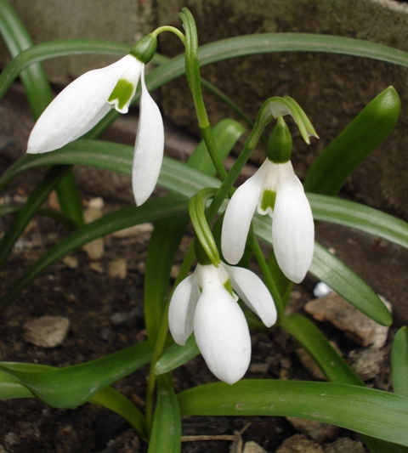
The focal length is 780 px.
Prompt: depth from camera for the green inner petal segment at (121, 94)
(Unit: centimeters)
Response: 14.6 cm

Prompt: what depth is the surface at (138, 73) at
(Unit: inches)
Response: 5.8 in

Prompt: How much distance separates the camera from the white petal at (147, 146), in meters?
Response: 0.145 m

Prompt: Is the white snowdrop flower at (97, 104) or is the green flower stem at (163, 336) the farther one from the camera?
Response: the green flower stem

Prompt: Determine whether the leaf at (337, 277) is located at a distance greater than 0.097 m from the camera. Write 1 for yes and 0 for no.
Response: 1

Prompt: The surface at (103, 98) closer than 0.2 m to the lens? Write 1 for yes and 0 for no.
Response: 1

